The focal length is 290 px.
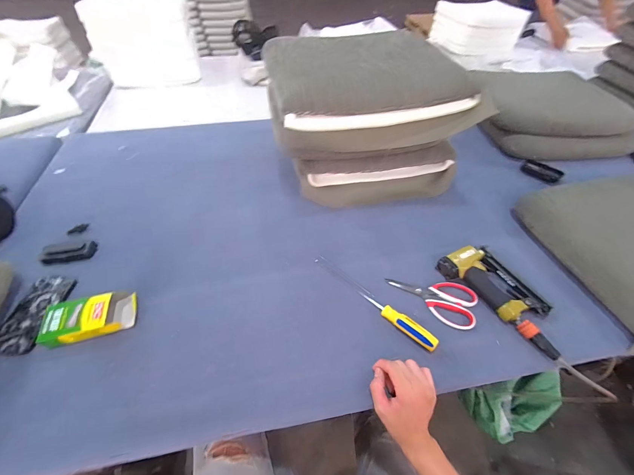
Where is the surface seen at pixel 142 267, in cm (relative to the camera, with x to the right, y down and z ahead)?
(-38.1, 6.7, 62.6)

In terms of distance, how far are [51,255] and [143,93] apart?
43.06 inches

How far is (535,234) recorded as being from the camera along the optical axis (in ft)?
2.272

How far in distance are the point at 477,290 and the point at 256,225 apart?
51.5 cm

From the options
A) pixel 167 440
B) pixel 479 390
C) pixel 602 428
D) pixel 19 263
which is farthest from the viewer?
pixel 602 428

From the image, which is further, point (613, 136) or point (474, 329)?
point (613, 136)

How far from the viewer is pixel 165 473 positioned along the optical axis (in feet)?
3.060

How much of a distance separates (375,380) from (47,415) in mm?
533

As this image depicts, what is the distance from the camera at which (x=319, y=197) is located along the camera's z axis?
760 mm

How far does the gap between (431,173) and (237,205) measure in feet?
1.751

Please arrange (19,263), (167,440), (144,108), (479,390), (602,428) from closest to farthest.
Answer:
(167,440) < (19,263) < (479,390) < (602,428) < (144,108)

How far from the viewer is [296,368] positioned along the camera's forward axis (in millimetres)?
527

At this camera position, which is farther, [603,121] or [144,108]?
[144,108]

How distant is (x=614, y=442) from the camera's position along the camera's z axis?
1069 millimetres

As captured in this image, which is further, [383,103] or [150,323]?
[383,103]

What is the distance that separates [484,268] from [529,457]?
0.964 m

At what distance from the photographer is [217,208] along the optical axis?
2.423 ft

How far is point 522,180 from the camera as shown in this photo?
2.716ft

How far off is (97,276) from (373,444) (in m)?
0.716

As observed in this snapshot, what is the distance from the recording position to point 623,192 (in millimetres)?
738

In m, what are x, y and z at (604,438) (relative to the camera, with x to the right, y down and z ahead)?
(1.087, 0.759, 1.084)

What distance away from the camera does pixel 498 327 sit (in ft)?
1.833

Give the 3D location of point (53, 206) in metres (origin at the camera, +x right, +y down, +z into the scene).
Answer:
(-0.724, -0.084, 0.786)
